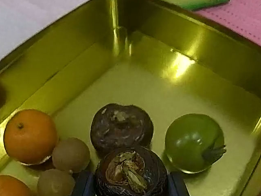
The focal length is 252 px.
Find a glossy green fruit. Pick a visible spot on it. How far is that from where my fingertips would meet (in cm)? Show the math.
Where the fingertips would meet: at (130, 181), depth ≈ 12.9 cm
Glossy green fruit: at (193, 142), depth ≈ 14.1 cm
Forward = object depth − fingertip depth = 14.1 − 12.9 = 1.2 cm
Right of the fingertips ≈ 3.6 cm
Down from the fingertips ≈ -1.9 cm
Total distance = √(forward² + right² + down²) = √(1.2² + 3.6² + (-1.9)²) = 4.2 cm
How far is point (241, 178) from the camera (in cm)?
15.5
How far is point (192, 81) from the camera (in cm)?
20.1
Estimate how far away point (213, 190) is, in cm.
15.2
